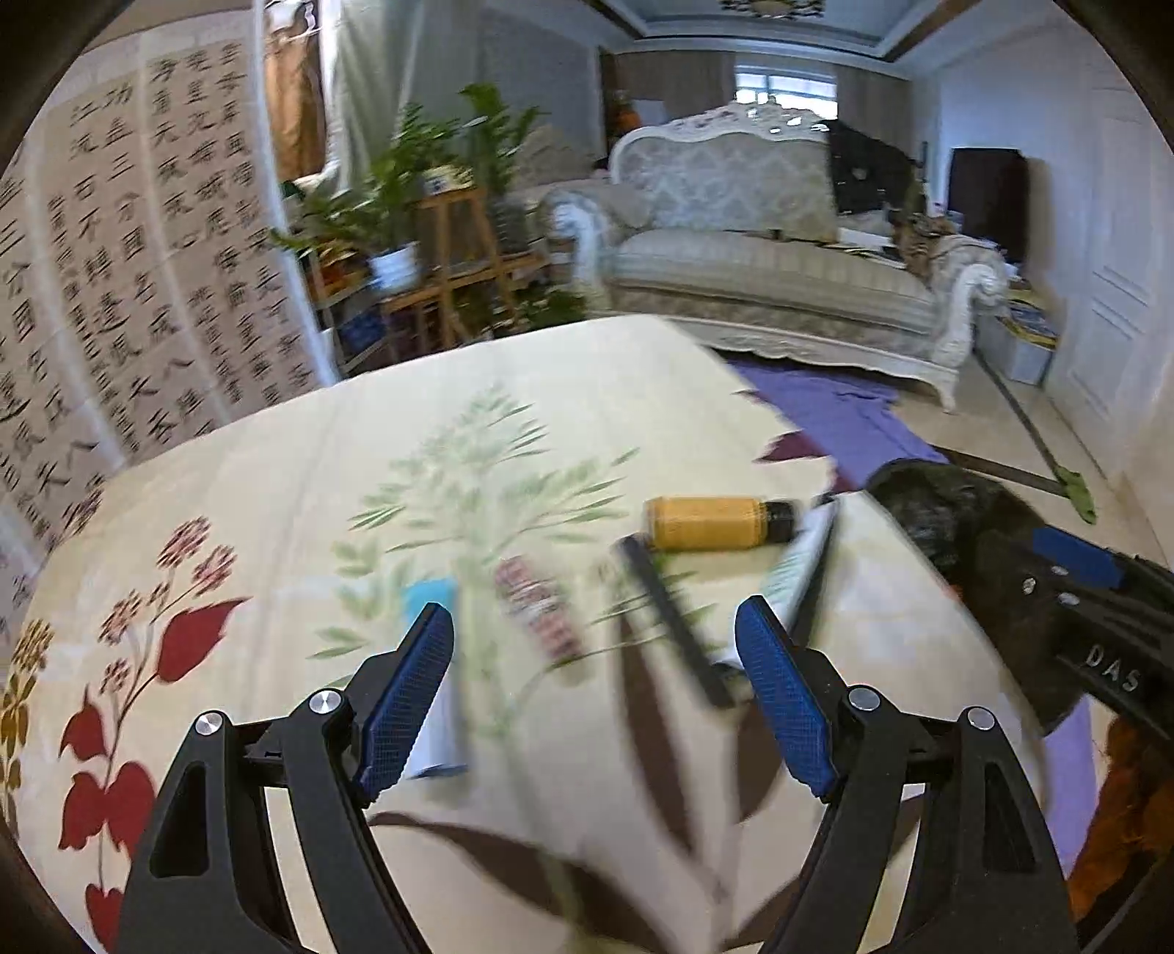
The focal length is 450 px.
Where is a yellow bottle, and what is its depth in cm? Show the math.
Pixel: (716, 523)
Opposite edges: (720, 496), (721, 552)
Span in pixels = sqrt((721 - 720)^2 + (552 - 496)^2) = 56 px
Real span: about 2.6 cm
Depth = focal length * real span / span in pixels = 450 * 2.6 / 56 = 20.9 cm
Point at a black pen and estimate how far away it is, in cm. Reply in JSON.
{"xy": [672, 624], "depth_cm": 17.5}
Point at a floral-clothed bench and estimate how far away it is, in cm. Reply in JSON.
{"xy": [294, 478], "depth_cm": 28.0}
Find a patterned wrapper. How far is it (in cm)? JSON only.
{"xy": [540, 610], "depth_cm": 17.6}
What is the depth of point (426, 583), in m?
0.203
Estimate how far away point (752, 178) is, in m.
1.637
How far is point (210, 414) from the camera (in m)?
0.750
